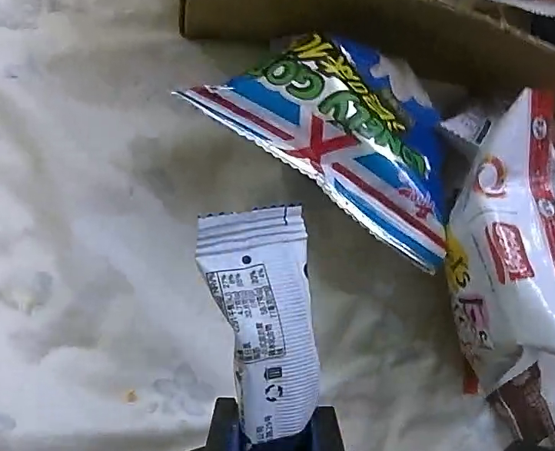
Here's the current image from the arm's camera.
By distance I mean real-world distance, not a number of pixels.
- How far does the point at <536, 395> sit from the point at <264, 257>?
- 16.7 cm
- What's the extra depth of the point at <157, 207> beyond the point at <294, 335>?
- 9.0 cm
- depth from camera for the point at <536, 395>
- 18.6 cm
- Is the point at <491, 288> more in the foreground than the point at <264, 257>? Yes or no?
- no
